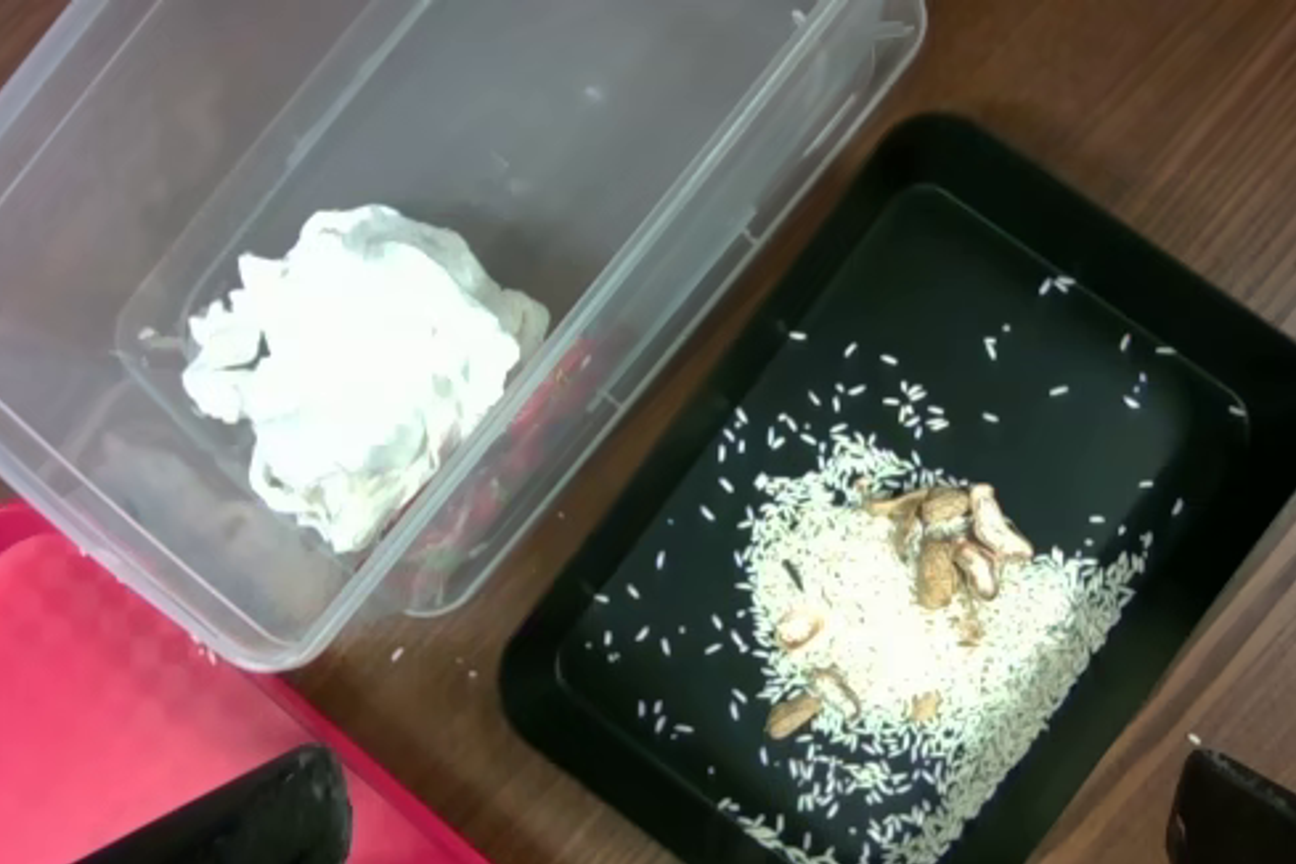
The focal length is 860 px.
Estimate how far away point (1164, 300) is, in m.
0.311
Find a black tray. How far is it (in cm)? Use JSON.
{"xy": [958, 226], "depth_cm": 33.7}
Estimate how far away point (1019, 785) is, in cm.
32.0
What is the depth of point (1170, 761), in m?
0.324
